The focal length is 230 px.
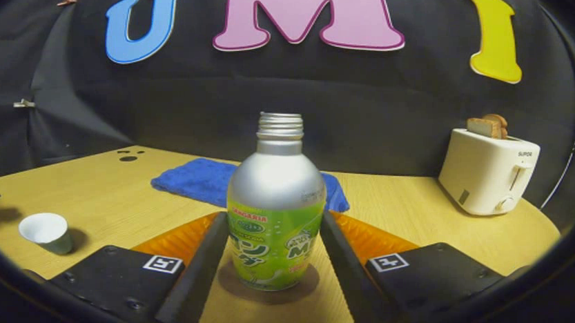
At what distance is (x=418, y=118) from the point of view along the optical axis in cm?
37.5

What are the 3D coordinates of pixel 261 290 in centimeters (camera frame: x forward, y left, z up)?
(16.3, 2.0, -13.2)

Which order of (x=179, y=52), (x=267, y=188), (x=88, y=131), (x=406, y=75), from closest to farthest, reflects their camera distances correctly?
(x=267, y=188) → (x=406, y=75) → (x=179, y=52) → (x=88, y=131)

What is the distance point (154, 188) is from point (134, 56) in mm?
374

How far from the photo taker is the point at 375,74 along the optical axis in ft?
1.15

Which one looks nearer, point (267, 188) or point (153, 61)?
point (267, 188)

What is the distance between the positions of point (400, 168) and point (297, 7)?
436 mm

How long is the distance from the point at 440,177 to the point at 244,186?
0.48 m

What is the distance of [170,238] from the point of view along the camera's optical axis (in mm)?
102

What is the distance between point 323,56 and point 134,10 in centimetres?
50.4

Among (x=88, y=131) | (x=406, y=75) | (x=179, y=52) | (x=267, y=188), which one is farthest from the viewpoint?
(x=88, y=131)

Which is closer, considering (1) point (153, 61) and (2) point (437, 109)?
(2) point (437, 109)

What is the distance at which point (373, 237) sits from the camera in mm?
110

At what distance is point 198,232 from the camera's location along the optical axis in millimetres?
116

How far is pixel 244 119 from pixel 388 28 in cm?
36.3

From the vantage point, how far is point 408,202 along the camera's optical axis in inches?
14.12

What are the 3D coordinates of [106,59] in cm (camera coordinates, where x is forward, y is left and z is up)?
(38.7, 50.6, 30.6)

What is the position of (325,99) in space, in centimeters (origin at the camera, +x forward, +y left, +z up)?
(39.8, -7.4, 13.2)

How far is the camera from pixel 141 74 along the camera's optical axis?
1.406 feet

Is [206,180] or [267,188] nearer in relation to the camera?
[267,188]

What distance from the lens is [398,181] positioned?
44.7 cm

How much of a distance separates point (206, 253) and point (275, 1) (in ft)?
1.45

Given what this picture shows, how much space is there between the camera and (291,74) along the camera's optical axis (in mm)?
383
